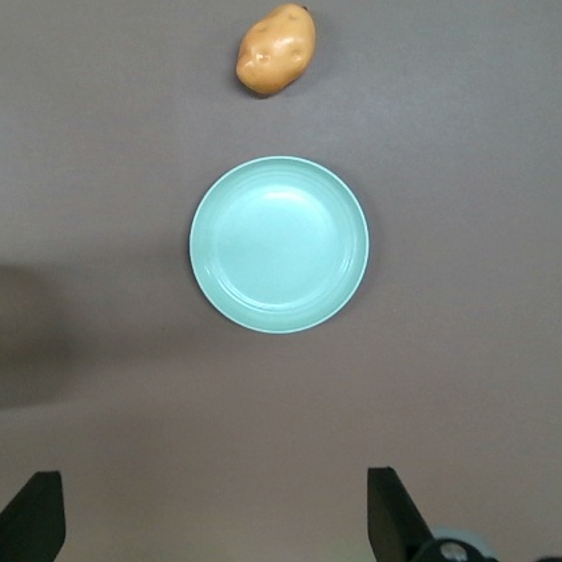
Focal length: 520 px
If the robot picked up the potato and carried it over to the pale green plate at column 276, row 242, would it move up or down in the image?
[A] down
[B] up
[A]
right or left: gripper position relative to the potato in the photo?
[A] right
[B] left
[B]
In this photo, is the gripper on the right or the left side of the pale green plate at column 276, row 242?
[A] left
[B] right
[A]
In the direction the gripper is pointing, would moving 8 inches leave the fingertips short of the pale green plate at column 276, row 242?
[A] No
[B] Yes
[B]
